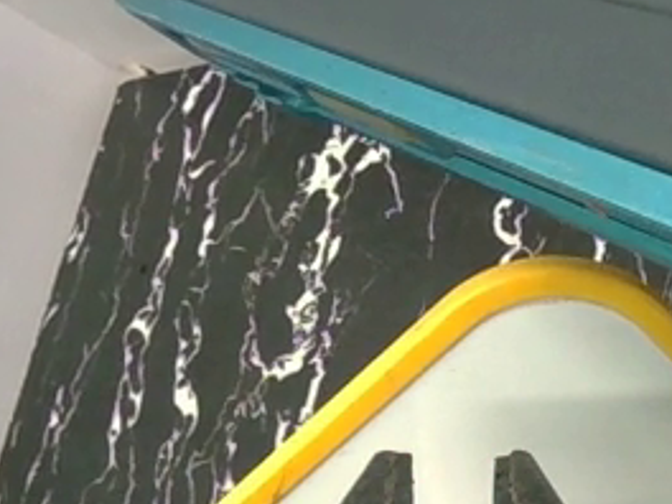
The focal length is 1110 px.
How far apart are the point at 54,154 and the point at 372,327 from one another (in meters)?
0.366

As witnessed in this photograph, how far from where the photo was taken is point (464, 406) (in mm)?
195

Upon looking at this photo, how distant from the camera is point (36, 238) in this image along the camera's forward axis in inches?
32.63

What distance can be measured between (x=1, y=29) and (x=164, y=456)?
350 mm

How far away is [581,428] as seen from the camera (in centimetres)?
19.6

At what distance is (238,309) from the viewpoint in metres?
0.647

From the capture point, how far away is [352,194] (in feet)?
2.034

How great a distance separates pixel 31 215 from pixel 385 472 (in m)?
0.727

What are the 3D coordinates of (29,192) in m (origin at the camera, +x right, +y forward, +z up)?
(-0.216, 0.826, 0.041)

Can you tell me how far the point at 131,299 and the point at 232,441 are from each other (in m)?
0.159

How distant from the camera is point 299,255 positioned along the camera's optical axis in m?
0.631

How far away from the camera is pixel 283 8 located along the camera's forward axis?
0.525ft

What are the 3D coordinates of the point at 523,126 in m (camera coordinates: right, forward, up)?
(0.021, 0.121, 0.014)

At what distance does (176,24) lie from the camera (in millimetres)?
179

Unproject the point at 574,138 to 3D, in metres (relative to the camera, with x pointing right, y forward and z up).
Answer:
(0.025, 0.115, 0.012)

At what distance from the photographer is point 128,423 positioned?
680mm

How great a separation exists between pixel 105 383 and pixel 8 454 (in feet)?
0.336
